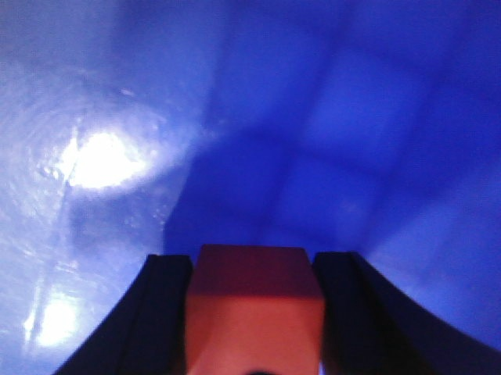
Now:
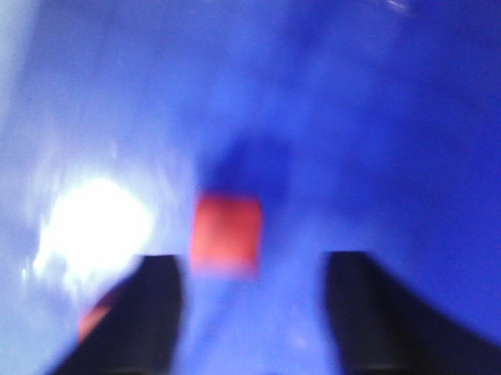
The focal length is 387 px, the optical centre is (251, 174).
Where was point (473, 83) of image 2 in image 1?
out of view
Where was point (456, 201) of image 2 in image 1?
out of view
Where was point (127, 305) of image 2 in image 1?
on the gripper
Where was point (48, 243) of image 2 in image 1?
out of view
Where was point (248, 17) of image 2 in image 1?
out of view
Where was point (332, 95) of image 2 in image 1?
[463, 90]
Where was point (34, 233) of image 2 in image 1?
out of view
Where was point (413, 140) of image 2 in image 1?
out of view
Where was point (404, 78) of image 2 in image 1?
out of view
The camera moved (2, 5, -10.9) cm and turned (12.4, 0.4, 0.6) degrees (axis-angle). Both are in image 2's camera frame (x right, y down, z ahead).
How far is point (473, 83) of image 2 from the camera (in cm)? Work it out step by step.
Match in image 1: out of view, so can't triangulate
Depth ≈ 25.2 cm
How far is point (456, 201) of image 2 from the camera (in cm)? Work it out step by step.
Match in image 1: out of view, so can't triangulate
Depth ≈ 25.4 cm
